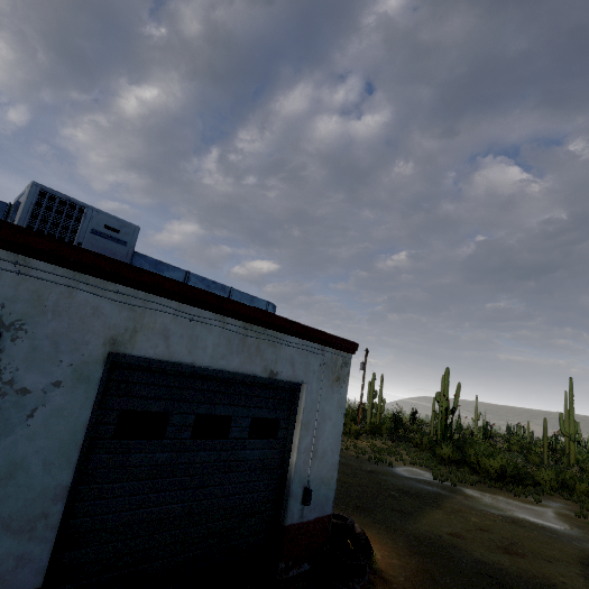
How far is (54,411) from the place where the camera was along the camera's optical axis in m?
3.80

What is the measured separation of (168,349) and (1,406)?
1.75 m

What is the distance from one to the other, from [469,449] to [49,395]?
3081cm

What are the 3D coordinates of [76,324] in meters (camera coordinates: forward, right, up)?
(3.99, -2.39, -0.34)

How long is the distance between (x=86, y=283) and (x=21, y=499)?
222 centimetres

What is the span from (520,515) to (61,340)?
1830cm

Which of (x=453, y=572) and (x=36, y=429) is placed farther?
(x=453, y=572)

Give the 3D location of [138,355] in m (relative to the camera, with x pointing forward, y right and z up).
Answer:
(4.47, -1.92, -0.75)

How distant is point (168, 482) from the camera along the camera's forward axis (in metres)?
4.86

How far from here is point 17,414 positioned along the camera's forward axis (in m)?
3.58

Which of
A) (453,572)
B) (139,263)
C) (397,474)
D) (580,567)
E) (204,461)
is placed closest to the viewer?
(204,461)

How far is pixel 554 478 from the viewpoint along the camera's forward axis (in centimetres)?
2284

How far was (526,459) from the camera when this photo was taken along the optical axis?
125 feet

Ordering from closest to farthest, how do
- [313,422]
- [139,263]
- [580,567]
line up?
1. [139,263]
2. [313,422]
3. [580,567]

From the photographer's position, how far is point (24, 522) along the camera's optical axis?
3581mm

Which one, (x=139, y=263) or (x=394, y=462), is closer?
(x=139, y=263)

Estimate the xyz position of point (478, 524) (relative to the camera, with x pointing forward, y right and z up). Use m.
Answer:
(12.31, 6.36, -7.94)

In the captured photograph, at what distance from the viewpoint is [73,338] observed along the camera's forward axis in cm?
396

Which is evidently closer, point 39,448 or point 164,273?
point 39,448

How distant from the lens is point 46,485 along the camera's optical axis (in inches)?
147

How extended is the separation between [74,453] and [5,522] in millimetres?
743

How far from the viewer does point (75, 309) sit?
13.1 feet

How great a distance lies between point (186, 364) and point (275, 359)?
1.69 m
